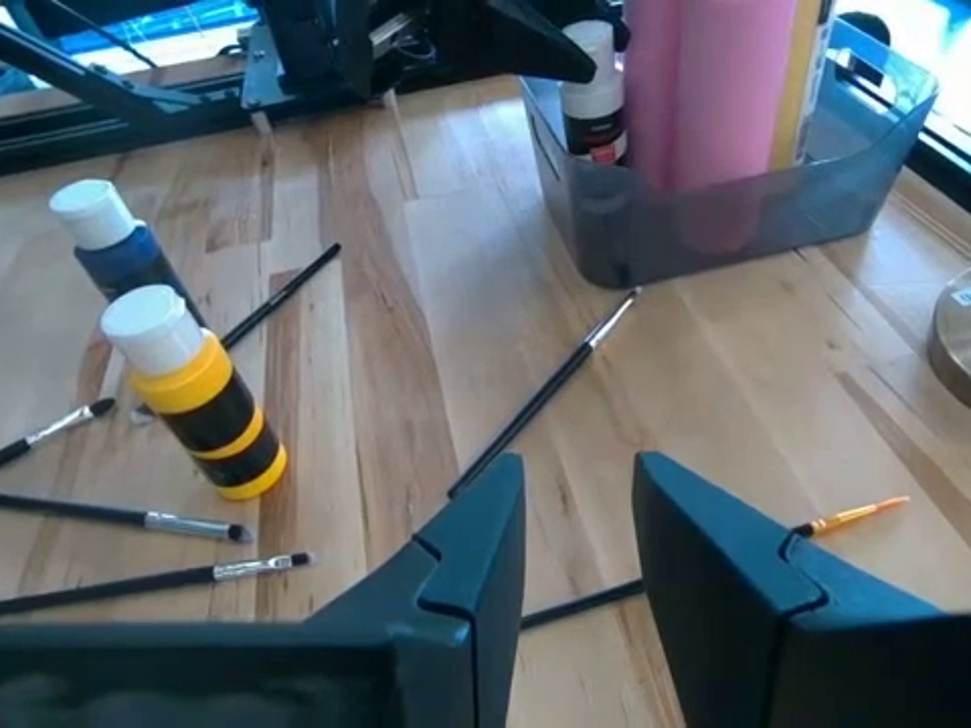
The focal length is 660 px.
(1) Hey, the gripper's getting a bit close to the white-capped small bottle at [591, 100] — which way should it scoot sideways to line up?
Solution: right
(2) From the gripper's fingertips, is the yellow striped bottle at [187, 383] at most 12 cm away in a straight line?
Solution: no
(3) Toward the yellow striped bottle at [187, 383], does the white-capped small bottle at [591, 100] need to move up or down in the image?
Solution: down
